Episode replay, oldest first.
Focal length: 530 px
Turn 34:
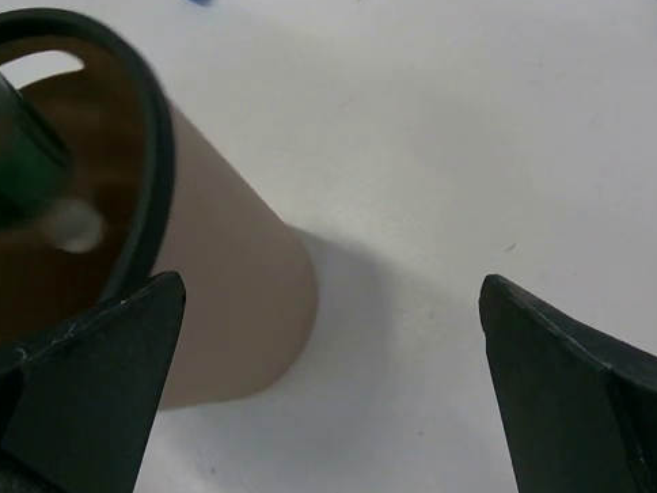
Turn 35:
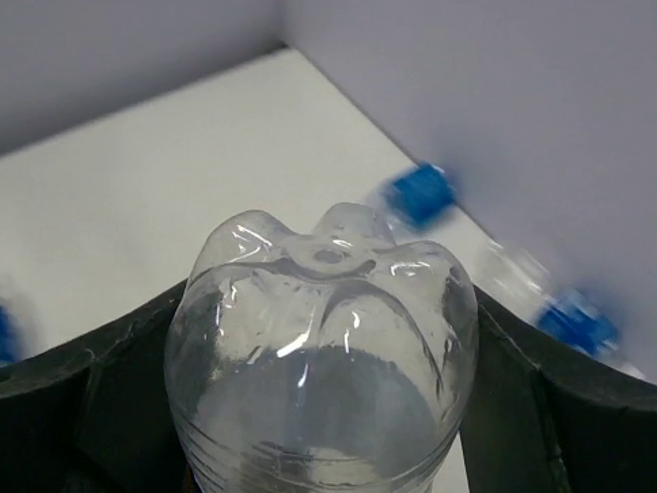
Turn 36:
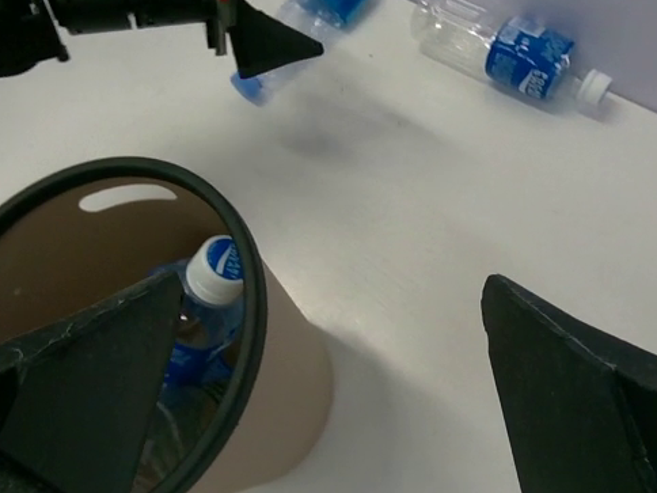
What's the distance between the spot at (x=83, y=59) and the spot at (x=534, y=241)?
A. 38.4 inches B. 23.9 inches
B.
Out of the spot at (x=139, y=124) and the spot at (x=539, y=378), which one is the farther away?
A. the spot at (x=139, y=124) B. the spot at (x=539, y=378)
A.
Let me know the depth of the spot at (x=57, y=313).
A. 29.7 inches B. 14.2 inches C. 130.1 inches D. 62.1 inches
B.
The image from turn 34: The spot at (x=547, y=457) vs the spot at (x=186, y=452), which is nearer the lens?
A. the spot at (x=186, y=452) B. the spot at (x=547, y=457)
B.
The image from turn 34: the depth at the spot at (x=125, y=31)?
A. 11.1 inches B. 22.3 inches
B.
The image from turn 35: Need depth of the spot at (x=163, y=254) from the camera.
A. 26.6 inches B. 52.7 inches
A.
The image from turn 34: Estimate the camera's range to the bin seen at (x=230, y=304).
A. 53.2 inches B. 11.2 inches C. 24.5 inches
B.
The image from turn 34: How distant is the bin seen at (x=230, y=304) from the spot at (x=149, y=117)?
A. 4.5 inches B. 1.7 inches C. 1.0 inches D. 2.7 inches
A.
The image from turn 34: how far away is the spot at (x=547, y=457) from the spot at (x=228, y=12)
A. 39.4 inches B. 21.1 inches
B.
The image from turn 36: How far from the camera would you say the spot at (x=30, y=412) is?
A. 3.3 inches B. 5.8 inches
A.
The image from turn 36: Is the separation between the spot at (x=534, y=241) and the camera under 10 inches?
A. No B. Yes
A.
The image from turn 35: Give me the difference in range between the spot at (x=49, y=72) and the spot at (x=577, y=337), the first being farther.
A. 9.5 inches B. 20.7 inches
A.
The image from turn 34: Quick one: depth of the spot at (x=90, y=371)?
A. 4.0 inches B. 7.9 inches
A.
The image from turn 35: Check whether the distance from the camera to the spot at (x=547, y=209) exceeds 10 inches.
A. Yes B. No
A.
